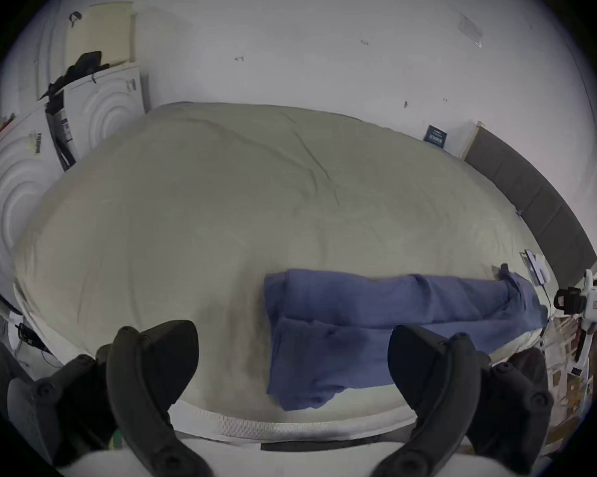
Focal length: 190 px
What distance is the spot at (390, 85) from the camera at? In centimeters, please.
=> Roughly 77.1 centimeters.
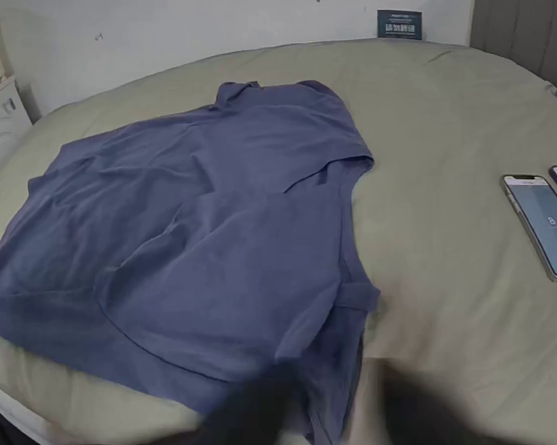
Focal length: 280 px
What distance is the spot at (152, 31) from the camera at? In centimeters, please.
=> Roughly 95.7 centimeters.
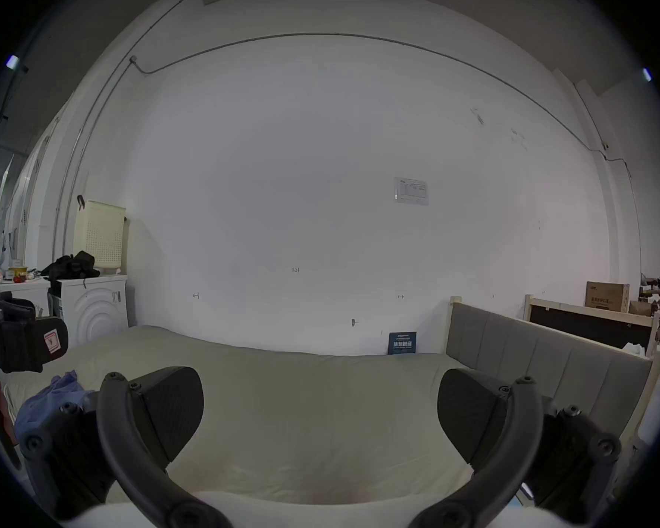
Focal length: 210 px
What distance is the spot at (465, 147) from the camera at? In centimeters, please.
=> Roughly 120.1 centimeters.
